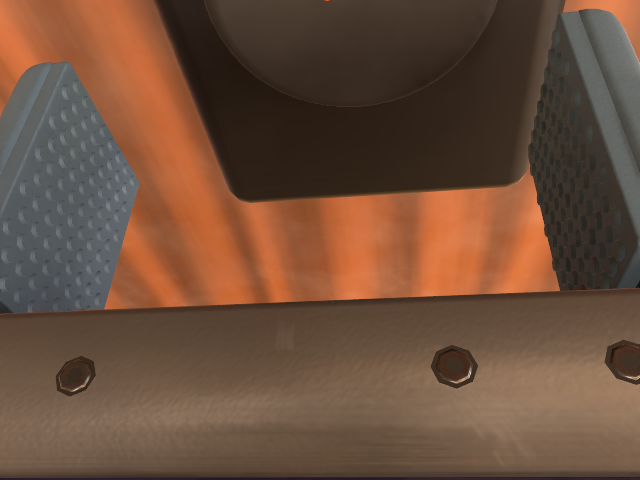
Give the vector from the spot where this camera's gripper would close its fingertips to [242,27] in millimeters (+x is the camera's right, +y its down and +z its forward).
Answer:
(-14, -14, -11)

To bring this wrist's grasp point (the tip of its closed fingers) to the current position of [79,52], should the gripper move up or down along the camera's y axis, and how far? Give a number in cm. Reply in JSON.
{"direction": "up", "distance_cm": 5.4}

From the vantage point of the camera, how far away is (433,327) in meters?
0.066

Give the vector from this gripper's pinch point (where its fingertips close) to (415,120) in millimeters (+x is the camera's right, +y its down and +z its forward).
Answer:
(28, -5, 37)

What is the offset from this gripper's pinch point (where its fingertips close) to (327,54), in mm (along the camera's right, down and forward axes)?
(3, -10, -6)

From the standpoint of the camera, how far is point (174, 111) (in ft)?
0.937

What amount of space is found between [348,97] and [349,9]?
0.022 metres

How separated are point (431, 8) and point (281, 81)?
0.035 m

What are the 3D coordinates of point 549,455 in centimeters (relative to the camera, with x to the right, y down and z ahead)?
(2.2, 2.1, 5.6)

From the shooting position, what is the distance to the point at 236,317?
7.0 cm

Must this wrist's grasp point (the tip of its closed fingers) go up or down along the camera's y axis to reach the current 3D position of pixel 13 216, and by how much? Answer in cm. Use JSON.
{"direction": "down", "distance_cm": 2.4}

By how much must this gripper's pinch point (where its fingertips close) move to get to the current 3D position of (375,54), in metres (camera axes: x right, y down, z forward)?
(0.013, -0.010, -0.006)

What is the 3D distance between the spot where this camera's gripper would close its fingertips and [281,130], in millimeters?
43

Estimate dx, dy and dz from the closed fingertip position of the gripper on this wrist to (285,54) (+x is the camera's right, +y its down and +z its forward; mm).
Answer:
(-6, -10, -6)

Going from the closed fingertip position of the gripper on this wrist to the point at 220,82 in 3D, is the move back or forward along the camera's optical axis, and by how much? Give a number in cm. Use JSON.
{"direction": "forward", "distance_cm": 2.9}

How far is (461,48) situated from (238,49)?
0.046m

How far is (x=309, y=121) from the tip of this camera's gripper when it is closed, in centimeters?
3.9

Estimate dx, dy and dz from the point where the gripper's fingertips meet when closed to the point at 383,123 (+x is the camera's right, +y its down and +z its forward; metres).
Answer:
(0.019, -0.005, 0.039)

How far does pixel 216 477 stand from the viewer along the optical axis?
0.206 feet

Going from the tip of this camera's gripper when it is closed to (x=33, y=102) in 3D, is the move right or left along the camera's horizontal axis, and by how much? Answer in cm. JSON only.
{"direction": "left", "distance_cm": 5.3}
